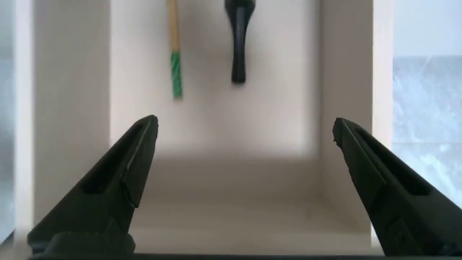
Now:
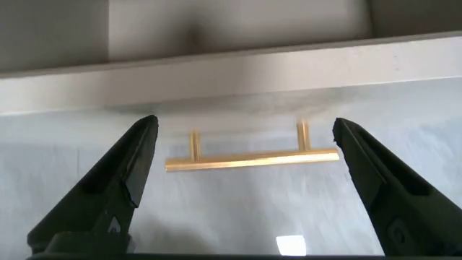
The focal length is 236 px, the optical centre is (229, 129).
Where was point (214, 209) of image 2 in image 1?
[184, 123]
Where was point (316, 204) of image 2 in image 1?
[259, 124]
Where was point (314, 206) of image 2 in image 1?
[258, 126]
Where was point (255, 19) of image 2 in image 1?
out of view
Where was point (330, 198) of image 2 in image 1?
[270, 121]
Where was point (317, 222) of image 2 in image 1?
[259, 137]
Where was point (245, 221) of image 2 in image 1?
[206, 133]
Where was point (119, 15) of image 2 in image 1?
out of view
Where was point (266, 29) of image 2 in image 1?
out of view
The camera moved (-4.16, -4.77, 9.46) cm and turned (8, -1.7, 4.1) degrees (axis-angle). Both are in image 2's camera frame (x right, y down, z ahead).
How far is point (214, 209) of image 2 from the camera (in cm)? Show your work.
Match in image 1: (184, 123)
Lens distortion: small
With the camera's turn undone = (184, 123) rotated by (-8, 1.7, -4.1) degrees = (192, 159)
Shift in y = 159 - 209 = -50 px
Pixels from centre = 159 - 129 = 30 px
Depth = (focal length × move down - pixels from centre × move ahead) / shift = (236 × (-4.77) - 30 × 9.46) / (-50) = (-1125.72 - 283.8) / (-50) = -1409.52 / (-50) = 28.2 cm
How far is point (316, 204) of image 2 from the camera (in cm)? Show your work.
Match in image 1: (259, 124)
Lens distortion: small
With the camera's turn undone = (259, 124) rotated by (-8, 1.7, -4.1) degrees = (267, 155)
Shift in x = 267 - 316 = -49 px
Pixels from centre = 267 - 229 = 38 px
Depth = (focal length × move right - pixels from centre × move ahead) / shift = (236 × (-4.16) - 38 × 9.46) / (-49) = (-981.76 - 359.48) / (-49) = -1341.24 / (-49) = 27.4 cm
